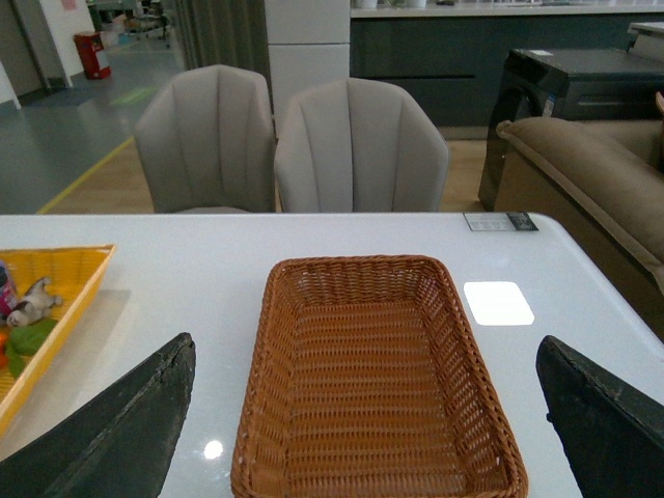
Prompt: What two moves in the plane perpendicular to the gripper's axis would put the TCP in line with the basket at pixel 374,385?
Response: right: 0.040 m / down: 0.302 m

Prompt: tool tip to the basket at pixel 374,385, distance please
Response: 0.401 m

